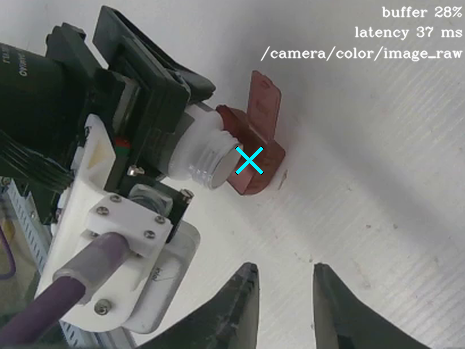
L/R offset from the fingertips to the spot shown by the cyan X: 2.6 centimeters left
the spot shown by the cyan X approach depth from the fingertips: 13.3 centimeters
